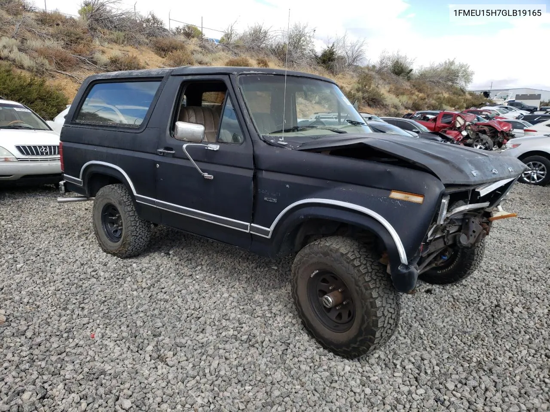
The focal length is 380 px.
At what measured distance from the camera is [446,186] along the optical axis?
236cm

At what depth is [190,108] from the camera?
158 inches

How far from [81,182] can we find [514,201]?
8039 mm

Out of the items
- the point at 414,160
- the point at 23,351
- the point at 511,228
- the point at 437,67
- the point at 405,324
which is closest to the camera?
the point at 414,160

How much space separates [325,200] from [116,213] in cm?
290

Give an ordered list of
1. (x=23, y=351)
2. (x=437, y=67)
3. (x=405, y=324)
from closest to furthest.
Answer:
(x=23, y=351), (x=405, y=324), (x=437, y=67)

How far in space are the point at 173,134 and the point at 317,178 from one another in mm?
1675

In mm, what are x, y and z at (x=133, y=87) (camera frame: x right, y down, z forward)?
(-1548, -1294, 4191)

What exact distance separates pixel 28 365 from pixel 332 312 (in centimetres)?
219

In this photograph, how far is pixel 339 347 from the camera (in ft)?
9.25

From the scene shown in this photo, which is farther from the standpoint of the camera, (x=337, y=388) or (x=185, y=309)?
(x=185, y=309)

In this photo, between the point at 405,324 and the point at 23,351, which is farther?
the point at 405,324

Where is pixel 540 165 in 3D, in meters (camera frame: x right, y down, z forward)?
(6.39, -0.98, 9.23)

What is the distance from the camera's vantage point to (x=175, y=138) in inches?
143

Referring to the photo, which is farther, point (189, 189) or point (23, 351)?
point (189, 189)

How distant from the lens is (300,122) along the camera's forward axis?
3438 millimetres

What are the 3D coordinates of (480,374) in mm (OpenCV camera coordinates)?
(1466, 1199, 2732)

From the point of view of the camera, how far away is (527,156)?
30.9 ft

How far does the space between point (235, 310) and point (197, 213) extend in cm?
95

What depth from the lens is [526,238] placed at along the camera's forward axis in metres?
5.59

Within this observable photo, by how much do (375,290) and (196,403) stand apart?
4.48 feet

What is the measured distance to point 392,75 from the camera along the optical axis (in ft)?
128

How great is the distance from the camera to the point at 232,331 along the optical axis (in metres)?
3.15
